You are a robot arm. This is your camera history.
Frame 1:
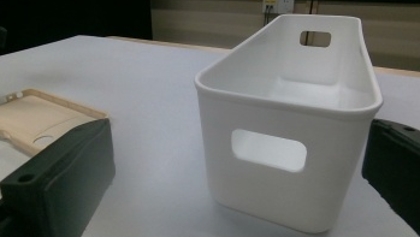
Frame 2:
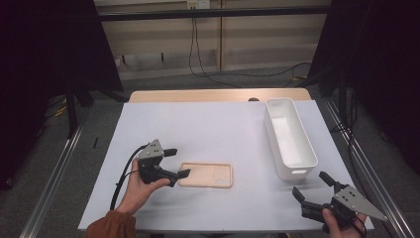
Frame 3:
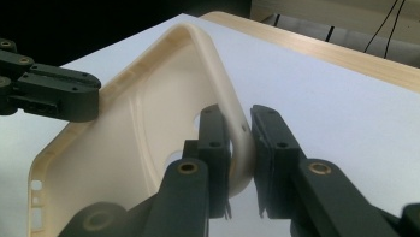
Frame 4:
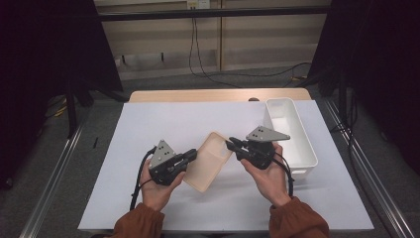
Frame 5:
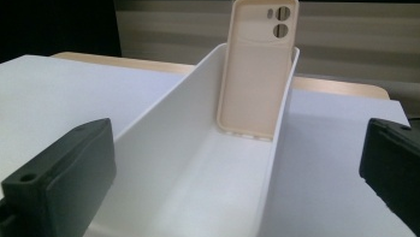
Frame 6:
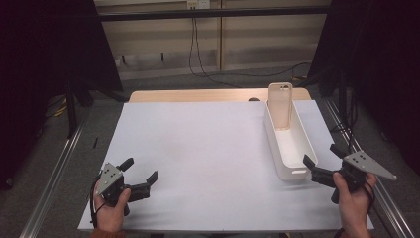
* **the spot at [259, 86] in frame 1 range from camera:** 12 inches
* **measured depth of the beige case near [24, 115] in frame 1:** 12 inches
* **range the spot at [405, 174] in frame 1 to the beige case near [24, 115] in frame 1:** 15 inches
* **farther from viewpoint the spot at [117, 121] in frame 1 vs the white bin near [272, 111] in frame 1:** the spot at [117, 121] in frame 1
